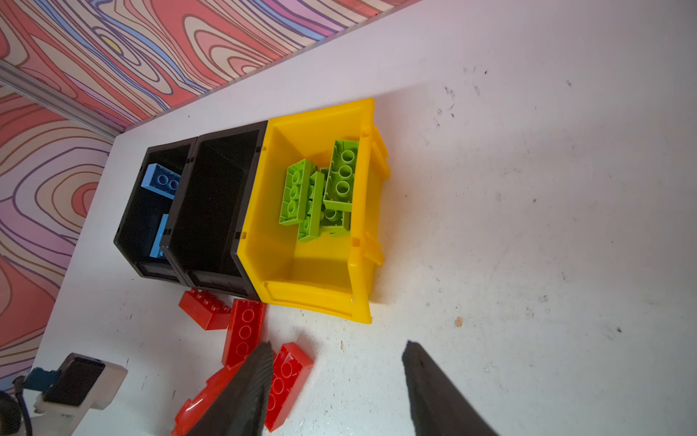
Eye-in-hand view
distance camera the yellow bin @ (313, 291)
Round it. 0.23 m
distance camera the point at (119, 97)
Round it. 0.58 m
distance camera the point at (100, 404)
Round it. 0.22 m
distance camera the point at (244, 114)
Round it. 0.44 m
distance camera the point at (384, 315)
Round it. 0.24 m
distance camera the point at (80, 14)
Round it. 0.43 m
